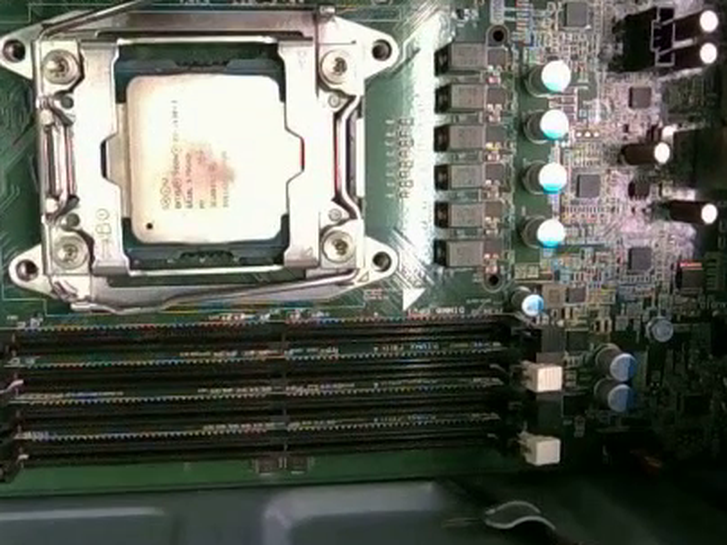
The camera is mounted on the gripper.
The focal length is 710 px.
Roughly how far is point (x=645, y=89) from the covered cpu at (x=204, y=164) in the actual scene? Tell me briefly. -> 123 mm or so.
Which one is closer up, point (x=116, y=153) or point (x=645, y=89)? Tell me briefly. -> Point (x=116, y=153) is the nearer one.
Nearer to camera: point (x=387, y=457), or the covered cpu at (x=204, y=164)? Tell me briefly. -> That would be the covered cpu at (x=204, y=164).
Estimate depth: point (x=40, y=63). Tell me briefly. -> 167 mm, roughly.
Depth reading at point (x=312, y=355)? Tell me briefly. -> It's about 196 mm away.
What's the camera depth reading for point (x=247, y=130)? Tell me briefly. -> It's 178 mm away.
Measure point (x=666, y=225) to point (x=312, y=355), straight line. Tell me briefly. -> It comes to 107 mm.
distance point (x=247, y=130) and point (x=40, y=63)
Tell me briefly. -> Roughly 54 mm.
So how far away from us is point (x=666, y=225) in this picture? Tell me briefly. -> 212 mm, roughly.
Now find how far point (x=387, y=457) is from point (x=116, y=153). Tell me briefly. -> Around 112 mm, point to point.
